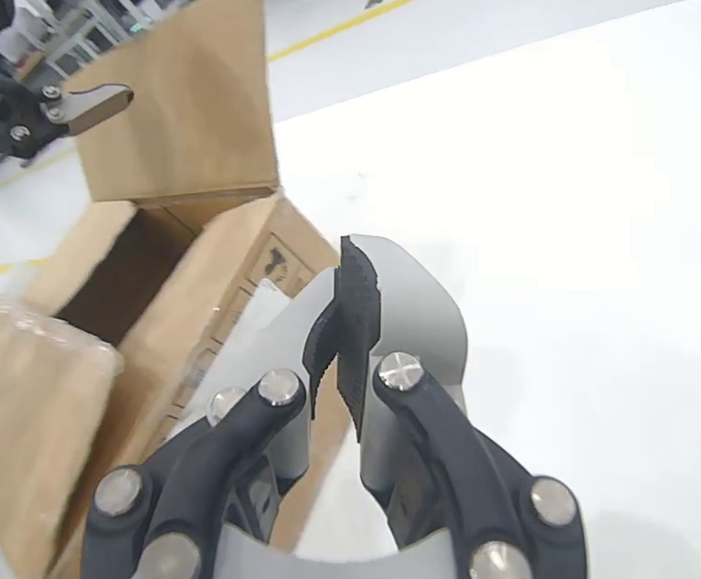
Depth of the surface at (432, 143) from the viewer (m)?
0.466 meters
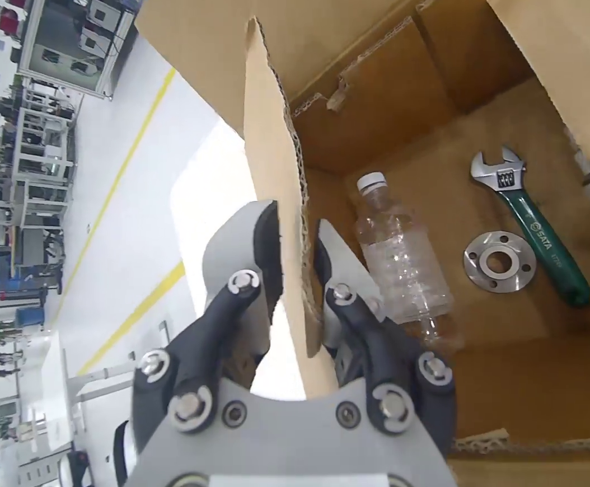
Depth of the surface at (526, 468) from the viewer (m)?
0.108 meters
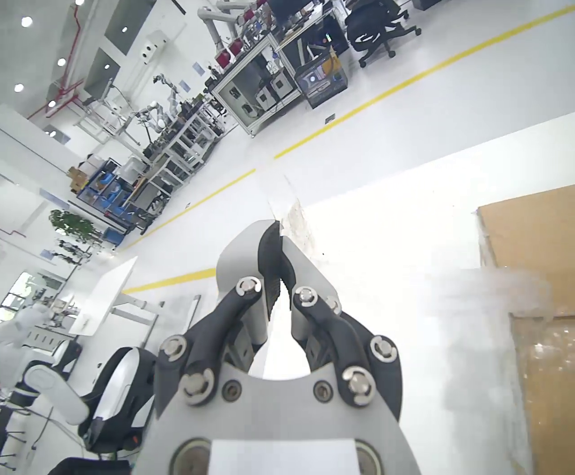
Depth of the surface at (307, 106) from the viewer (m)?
2.738 meters
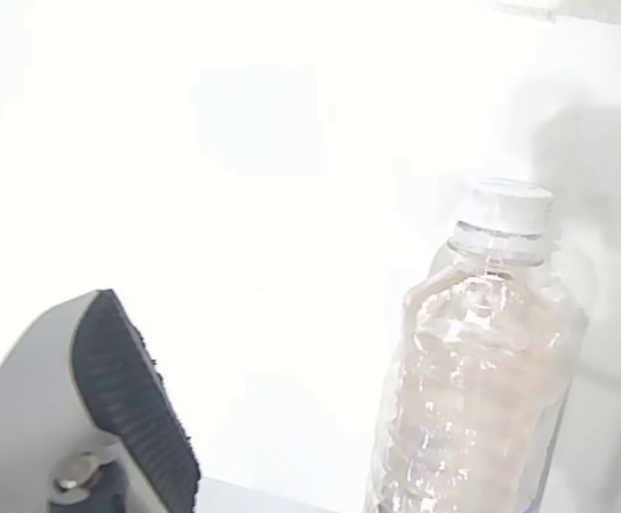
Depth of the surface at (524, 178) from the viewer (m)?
0.193 meters
